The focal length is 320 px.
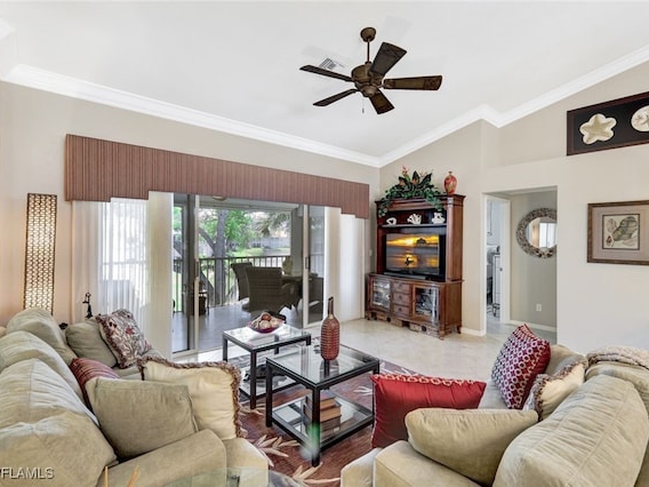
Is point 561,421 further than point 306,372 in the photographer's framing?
No

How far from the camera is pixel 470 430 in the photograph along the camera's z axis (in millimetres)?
1087

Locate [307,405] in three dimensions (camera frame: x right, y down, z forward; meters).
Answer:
(-0.11, 1.17, 2.36)

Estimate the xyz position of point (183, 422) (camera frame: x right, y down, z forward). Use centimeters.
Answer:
(-54, 69, 127)

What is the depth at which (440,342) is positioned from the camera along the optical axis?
14.3 ft

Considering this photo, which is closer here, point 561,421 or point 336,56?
point 561,421

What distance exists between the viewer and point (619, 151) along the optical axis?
3496mm

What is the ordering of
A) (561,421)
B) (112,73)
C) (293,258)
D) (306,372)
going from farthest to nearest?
(293,258) > (112,73) > (306,372) > (561,421)

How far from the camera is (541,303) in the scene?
4.99 m

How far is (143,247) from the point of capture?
3557mm

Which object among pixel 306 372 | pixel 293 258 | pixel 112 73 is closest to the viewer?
pixel 306 372

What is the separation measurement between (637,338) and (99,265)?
5663 mm

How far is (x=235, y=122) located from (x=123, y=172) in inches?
56.1

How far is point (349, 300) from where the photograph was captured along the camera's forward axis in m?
5.49

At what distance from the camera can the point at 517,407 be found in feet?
5.42

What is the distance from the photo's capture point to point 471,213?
471 centimetres

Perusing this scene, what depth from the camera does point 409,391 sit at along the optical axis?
138 cm

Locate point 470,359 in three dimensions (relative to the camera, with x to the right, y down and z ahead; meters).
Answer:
(1.73, 1.37, 3.74)

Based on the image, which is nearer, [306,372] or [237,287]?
[306,372]

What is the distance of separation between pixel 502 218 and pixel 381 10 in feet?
13.0

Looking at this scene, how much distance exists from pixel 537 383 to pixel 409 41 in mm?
3056

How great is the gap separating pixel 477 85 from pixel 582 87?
1337 millimetres

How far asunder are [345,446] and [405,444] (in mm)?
1106
